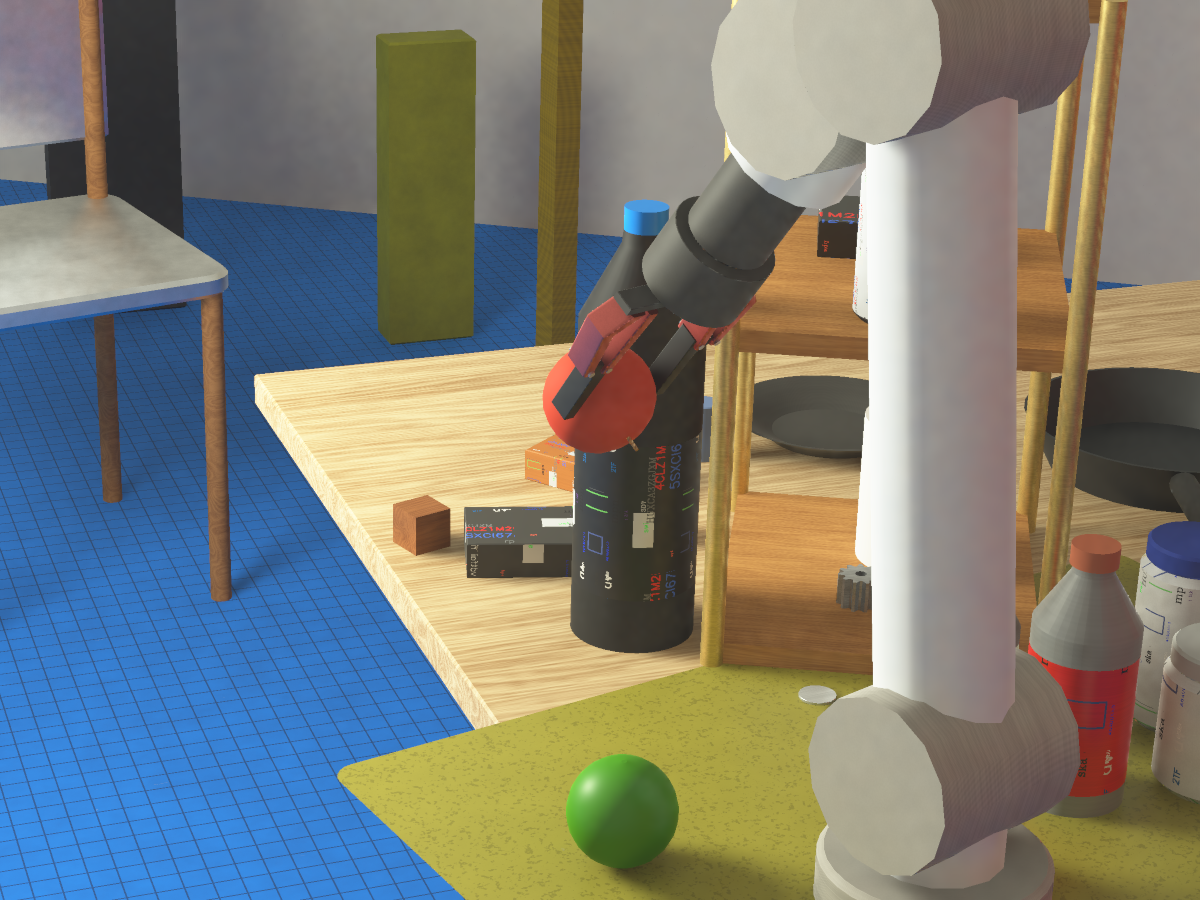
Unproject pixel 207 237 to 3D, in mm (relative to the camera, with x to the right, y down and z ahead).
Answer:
(-763, -413, 4820)

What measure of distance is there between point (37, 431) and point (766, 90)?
270.2 centimetres

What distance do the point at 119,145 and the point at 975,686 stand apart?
3.172 metres

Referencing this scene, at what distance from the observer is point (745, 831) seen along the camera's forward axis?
59.54 inches

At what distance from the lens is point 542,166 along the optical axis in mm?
3404

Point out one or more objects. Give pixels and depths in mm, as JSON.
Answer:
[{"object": "bottle", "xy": [1093, 668], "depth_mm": 1499}, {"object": "block", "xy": [421, 525], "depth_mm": 1865}]

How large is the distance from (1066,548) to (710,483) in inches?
9.48

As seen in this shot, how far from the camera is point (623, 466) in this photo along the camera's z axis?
167.9 cm

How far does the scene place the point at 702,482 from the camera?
2.019 meters

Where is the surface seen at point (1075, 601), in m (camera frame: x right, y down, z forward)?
(0.288, 0.092, 1.502)

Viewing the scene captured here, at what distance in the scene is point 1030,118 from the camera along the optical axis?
4638 mm

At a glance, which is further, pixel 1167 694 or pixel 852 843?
pixel 1167 694

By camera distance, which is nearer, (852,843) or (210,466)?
(852,843)

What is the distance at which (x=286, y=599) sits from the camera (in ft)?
10.951

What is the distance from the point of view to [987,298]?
129.2cm

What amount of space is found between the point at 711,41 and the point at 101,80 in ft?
5.309

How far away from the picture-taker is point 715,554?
5.516ft

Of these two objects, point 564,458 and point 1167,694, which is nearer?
point 1167,694
